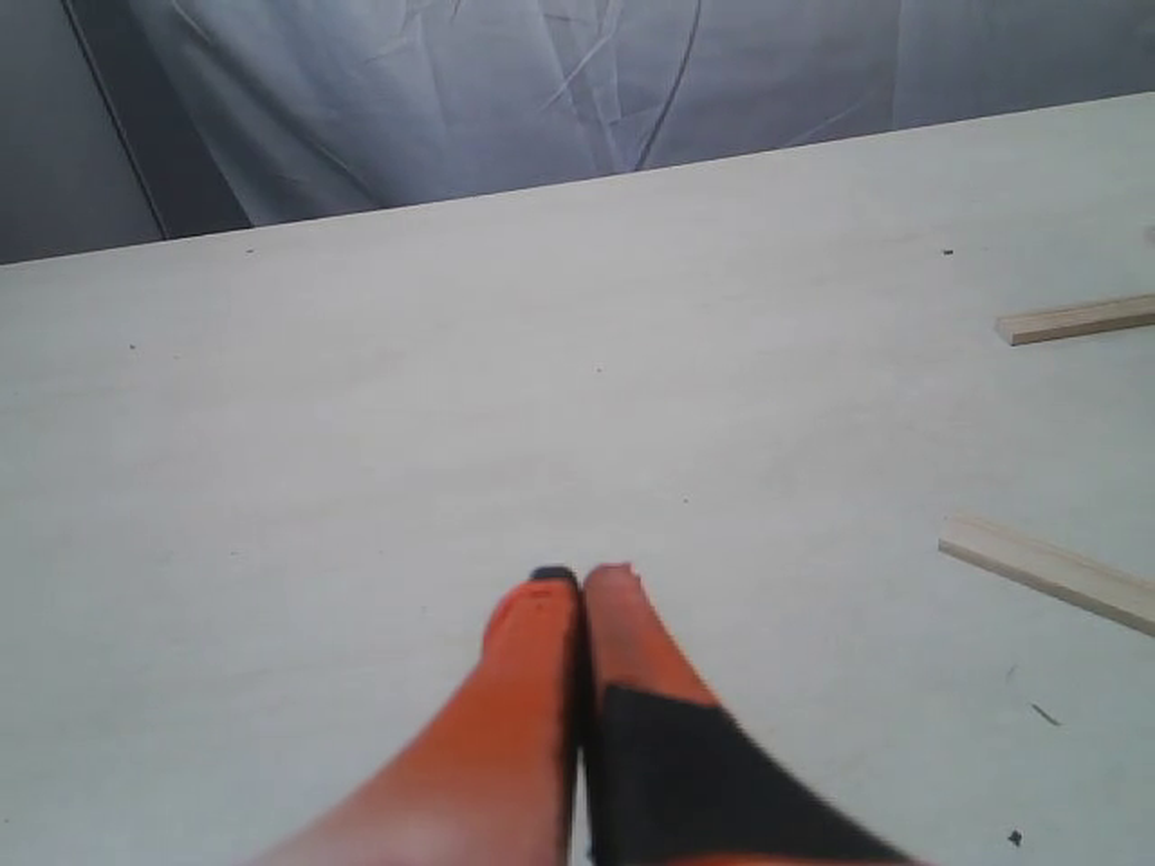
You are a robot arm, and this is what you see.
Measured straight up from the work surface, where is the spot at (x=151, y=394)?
0.000 m.
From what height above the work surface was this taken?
0.260 m.
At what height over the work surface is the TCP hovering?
0.166 m.
